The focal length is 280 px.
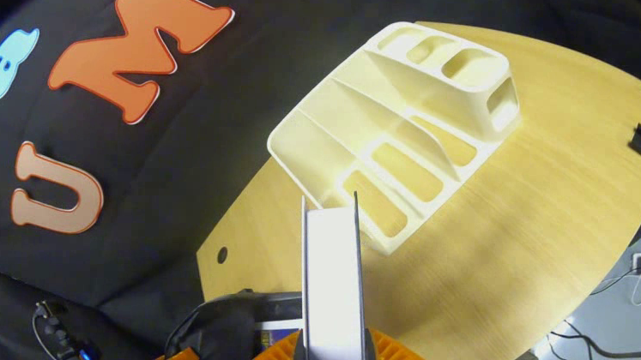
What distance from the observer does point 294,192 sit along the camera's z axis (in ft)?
2.16

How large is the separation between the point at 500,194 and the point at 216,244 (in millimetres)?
793

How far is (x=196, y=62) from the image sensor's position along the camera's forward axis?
52.0cm

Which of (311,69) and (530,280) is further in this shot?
(311,69)

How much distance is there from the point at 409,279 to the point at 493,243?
0.14 meters

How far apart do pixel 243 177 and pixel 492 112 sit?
66.8cm

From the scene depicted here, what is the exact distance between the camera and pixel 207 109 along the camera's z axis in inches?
24.00

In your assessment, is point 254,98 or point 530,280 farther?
point 254,98

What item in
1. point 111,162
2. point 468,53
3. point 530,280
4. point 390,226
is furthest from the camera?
point 111,162

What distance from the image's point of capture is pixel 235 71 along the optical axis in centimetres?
58.4

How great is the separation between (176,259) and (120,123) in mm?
585

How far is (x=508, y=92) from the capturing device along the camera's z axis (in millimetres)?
315

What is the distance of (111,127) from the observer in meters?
0.50

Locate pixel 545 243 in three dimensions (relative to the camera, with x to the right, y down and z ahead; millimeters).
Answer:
(300, 80, 266)

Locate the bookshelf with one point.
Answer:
(401, 122)

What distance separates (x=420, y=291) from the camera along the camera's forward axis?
35.8 cm

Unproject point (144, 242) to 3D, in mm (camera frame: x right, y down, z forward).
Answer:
(-568, 201, 733)

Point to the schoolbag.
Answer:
(221, 327)

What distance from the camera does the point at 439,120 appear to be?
46.4cm
